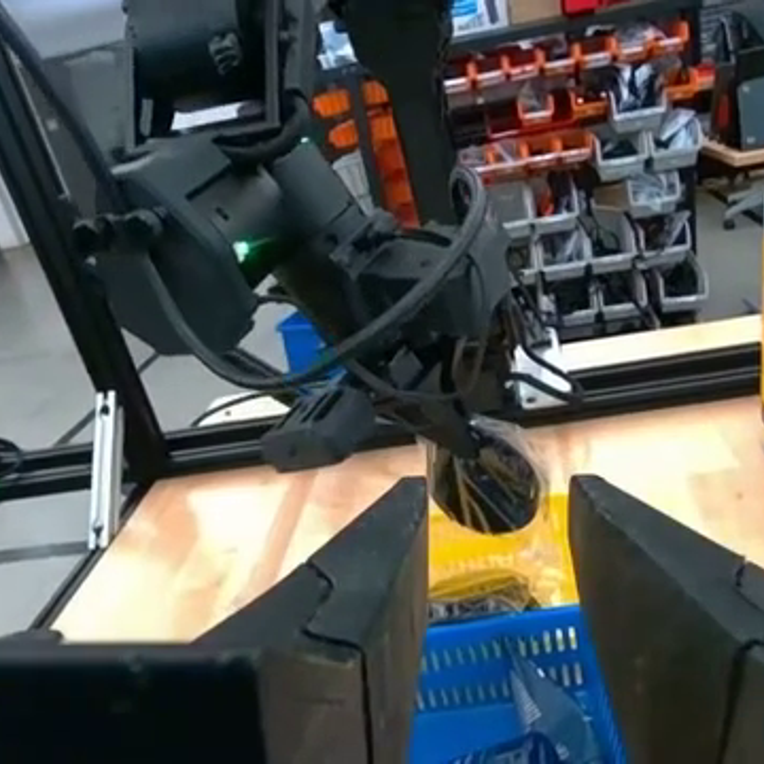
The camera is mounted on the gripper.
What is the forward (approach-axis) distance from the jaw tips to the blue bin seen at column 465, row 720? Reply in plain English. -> Close to 19.9 centimeters.
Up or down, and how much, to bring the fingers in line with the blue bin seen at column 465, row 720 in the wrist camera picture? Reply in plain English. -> Jog 25.7 centimeters down.
